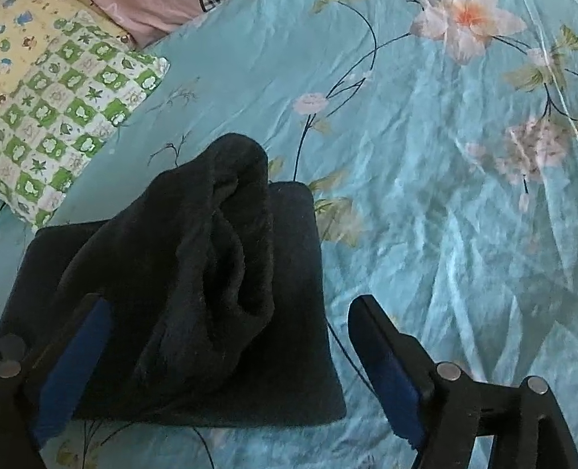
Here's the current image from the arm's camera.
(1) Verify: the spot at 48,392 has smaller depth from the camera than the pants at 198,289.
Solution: yep
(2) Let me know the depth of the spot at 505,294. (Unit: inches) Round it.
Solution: Somewhere near 6 in.
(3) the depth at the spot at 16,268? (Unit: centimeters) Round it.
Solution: That's 38 cm.
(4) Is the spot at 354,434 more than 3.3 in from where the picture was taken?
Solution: yep
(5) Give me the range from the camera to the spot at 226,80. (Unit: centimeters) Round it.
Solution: About 37 cm.
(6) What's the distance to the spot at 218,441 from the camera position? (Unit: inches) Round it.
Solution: That's 6 in.
